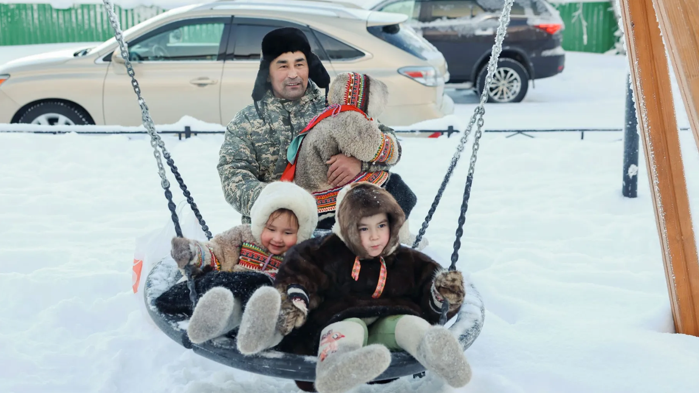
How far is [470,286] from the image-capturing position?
98.8 inches

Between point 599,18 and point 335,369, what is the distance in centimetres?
1901

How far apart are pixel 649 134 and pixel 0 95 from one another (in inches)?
228

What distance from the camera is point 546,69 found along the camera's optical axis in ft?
32.7

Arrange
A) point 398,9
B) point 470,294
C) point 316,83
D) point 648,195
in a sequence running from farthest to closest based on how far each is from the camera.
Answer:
1. point 398,9
2. point 648,195
3. point 316,83
4. point 470,294

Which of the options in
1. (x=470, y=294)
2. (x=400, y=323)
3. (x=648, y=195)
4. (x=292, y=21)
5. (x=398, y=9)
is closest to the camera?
(x=400, y=323)

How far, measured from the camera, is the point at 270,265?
2505 mm

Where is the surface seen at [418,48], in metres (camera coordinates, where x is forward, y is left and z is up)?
(6.67, -0.66, 1.41)

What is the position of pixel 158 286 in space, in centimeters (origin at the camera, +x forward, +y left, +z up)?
(245, 67, -31)

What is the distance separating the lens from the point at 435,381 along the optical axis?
2.50 meters

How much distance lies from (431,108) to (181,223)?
12.3 feet

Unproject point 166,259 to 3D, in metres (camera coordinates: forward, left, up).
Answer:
(2.73, 0.71, -0.25)

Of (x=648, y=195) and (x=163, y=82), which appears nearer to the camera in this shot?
(x=648, y=195)

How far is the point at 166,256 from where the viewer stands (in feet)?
9.48

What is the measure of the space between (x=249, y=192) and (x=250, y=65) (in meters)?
3.95

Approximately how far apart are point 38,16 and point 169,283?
19.2m

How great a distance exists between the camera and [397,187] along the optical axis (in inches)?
110

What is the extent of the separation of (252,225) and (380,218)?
55 centimetres

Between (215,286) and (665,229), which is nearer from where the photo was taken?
(215,286)

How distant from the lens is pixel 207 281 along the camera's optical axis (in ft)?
7.51

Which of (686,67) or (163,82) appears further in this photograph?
(163,82)

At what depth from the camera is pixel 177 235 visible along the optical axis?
2.43m

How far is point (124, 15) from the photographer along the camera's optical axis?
19.2m
